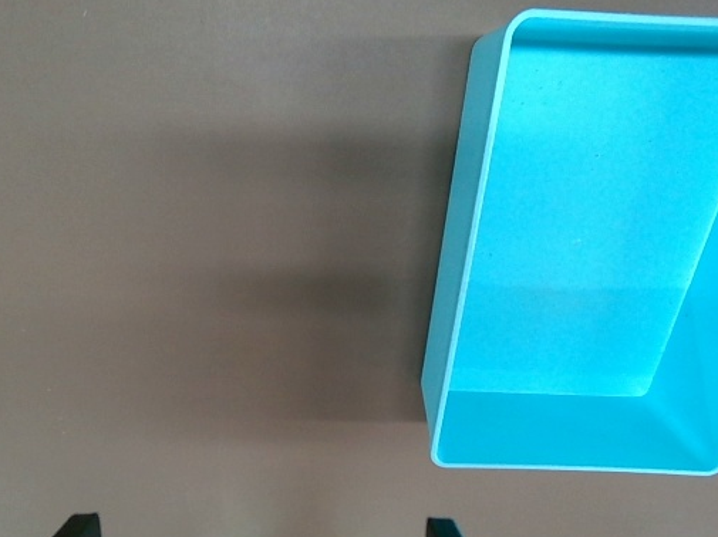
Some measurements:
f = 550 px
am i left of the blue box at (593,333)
Yep.
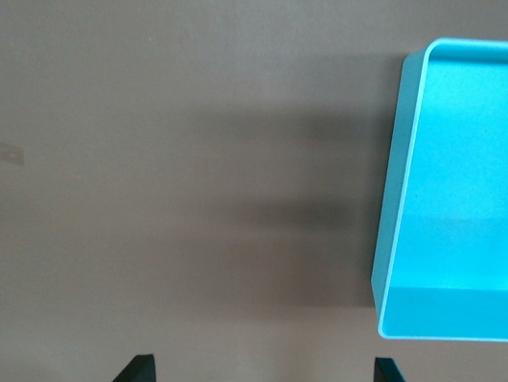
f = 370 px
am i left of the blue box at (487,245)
Yep.
